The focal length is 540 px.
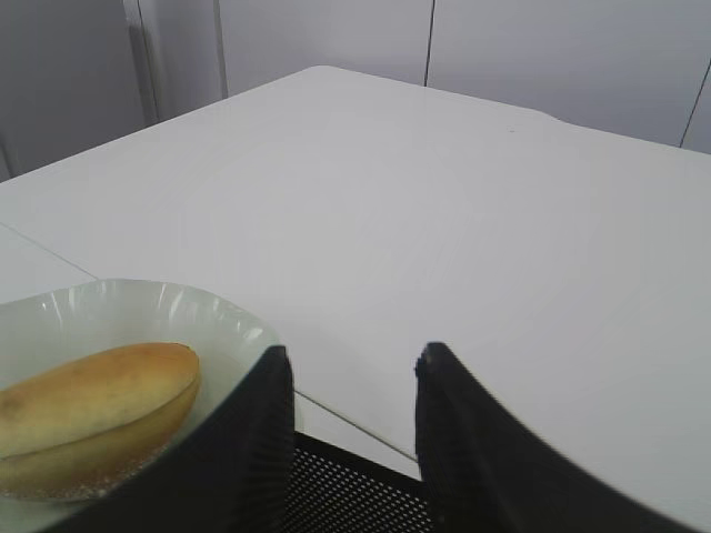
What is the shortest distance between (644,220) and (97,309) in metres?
0.510

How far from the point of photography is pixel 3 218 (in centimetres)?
53.8

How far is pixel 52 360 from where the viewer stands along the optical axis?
1.120ft

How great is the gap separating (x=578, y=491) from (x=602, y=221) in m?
0.541

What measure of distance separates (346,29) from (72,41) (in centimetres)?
57.2

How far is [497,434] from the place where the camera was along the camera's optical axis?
81 millimetres

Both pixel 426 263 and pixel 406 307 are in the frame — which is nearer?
pixel 406 307

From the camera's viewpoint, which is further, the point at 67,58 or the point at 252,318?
the point at 67,58

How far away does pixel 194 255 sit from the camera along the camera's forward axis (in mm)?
488

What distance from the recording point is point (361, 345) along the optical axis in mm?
396

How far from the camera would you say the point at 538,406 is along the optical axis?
35.4 cm

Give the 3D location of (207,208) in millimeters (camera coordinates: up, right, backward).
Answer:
(38, -155, -562)

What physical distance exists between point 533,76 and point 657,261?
1.558ft

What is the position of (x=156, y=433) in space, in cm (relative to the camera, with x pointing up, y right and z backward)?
(-9.8, -10.5, -28.6)

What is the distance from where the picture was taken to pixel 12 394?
0.871 ft

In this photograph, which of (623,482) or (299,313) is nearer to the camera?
(623,482)

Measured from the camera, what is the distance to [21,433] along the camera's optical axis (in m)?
0.255

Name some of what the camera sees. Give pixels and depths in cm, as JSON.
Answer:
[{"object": "black pen holder", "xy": [356, 493], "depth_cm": 19.9}]
